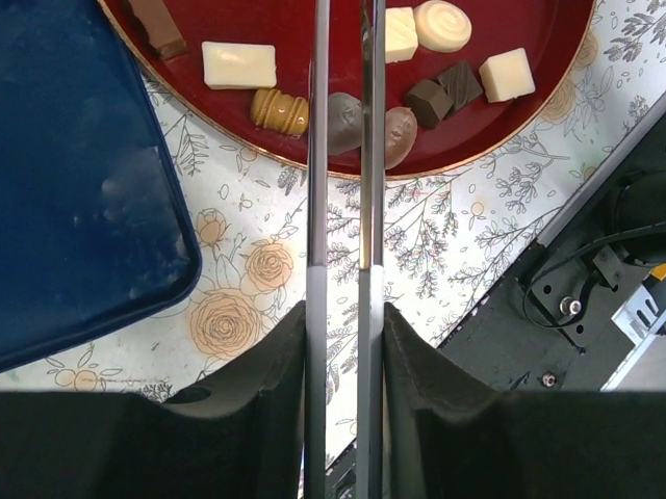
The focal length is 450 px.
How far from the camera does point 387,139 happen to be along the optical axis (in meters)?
0.249

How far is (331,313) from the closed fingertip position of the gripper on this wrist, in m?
0.123

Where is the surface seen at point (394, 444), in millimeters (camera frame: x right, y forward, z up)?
(13, 91, -40)

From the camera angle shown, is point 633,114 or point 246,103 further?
point 633,114

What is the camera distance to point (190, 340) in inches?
9.95

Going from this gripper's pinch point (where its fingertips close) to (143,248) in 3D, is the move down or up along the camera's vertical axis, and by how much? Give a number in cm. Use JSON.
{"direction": "up", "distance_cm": 2.1}

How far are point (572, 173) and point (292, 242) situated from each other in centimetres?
20.3

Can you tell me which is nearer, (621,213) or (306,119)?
(306,119)

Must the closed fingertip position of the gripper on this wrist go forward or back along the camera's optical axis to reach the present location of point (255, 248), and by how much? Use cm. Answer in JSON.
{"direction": "forward", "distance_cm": 10.9}

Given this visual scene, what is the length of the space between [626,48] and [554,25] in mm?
75

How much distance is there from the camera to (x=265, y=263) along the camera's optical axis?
260 millimetres

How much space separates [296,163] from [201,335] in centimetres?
10.9

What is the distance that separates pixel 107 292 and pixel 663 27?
0.417 m

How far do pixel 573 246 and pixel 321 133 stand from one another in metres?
0.243

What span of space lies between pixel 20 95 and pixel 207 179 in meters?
0.097

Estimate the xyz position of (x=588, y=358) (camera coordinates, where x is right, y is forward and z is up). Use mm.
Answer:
(184, 310, -78)

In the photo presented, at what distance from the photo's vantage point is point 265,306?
0.857 ft

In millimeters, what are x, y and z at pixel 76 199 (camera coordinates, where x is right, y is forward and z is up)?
(-132, 235, 26)

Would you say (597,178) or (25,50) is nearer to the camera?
(25,50)

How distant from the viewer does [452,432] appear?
0.044 m

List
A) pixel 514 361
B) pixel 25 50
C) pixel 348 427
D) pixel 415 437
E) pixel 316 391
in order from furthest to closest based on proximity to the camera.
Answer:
1. pixel 514 361
2. pixel 348 427
3. pixel 25 50
4. pixel 316 391
5. pixel 415 437

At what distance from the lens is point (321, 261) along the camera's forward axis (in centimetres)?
11.9

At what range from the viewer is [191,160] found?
0.814 feet

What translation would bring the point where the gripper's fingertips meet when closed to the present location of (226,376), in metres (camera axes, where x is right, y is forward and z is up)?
(-0.025, -0.062, -0.004)

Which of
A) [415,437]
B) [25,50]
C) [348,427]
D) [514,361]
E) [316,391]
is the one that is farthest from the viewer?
[514,361]

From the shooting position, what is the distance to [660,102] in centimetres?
32.3

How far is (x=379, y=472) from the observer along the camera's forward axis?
111 millimetres
